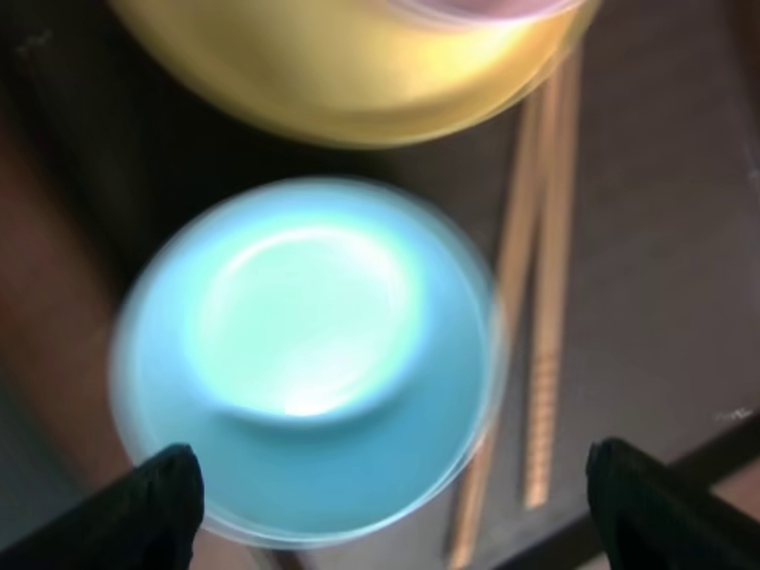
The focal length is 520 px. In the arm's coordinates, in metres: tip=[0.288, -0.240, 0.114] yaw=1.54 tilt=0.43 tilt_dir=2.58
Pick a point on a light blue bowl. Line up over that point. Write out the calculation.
Light blue bowl: at (307, 358)
Spot straight below the gripper: (321, 342)
Offset right in the picture ≈ -0.005 m
Offset up in the picture ≈ -0.006 m
Picture right, in the arm's axes = (cos(yaw), sin(yaw)) = (cos(1.54), sin(1.54)) = (0.031, 1.000)
Picture up, in the arm's axes = (-sin(yaw), cos(yaw)) = (-1.000, 0.031)
Move = offset right × picture right + offset up × picture up = -0.005 × (0.031, 1.000) + (-0.006) × (-1.000, 0.031) = (0.006, -0.005) m
New position = tip + move = (0.288, -0.240) + (0.006, -0.005) = (0.294, -0.245) m
Length of the move = √(0.006² + (-0.005)²) = 0.008 m
Lined up to begin with (within 0.02 m)? 0.008 < 0.02, so yes
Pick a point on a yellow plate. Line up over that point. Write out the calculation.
Yellow plate: at (345, 76)
Spot straight below the gripper: (321, 342)
Offset right in the picture ≈ 0.009 m
Offset up in the picture ≈ 0.105 m
Picture right, in the arm's axes = (cos(yaw), sin(yaw)) = (cos(1.54), sin(1.54)) = (0.031, 1.000)
Picture up, in the arm's axes = (-sin(yaw), cos(yaw)) = (-1.000, 0.031)
Move = offset right × picture right + offset up × picture up = 0.009 × (0.031, 1.000) + 0.105 × (-1.000, 0.031) = (-0.105, 0.012) m
New position = tip + move = (0.288, -0.240) + (-0.105, 0.012) = (0.183, -0.228) m
Length of the move = √((-0.105)² + 0.012²) = 0.106 m
Lined up to begin with (within 0.02 m)? 0.106 ≥ 0.02, so no
